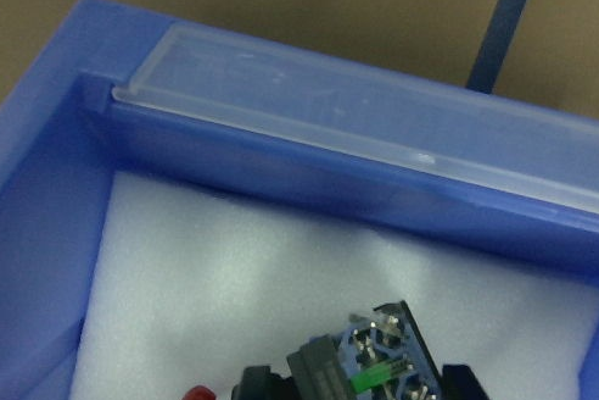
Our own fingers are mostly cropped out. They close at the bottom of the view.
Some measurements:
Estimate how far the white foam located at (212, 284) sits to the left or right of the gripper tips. left by 4.6 centimeters
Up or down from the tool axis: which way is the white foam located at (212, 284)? up
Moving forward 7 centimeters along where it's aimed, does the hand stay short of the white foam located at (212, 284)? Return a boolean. false
